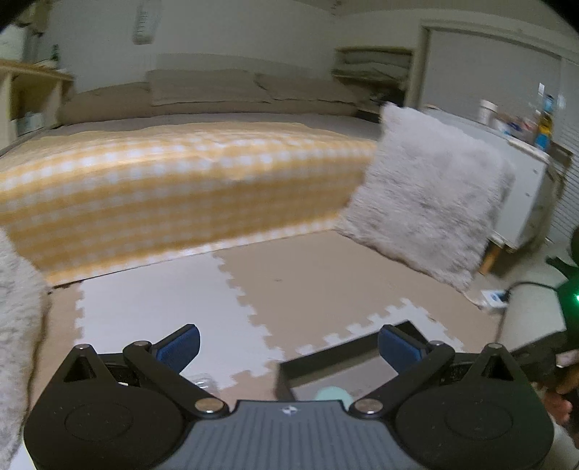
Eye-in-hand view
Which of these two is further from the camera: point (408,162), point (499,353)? Of the two, point (408,162) and point (499,353), the farther is point (408,162).
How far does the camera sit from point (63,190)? Measured from the camera, point (63,190) is 29.6 centimeters away.
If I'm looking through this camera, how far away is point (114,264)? The depth of point (114,264) is 44.3 centimeters.
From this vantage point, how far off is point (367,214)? The picture puts point (367,214) at a depth of 60.1 centimeters.
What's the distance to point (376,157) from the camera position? The z-distance from the camera to point (376,157) is 58.5 centimeters.
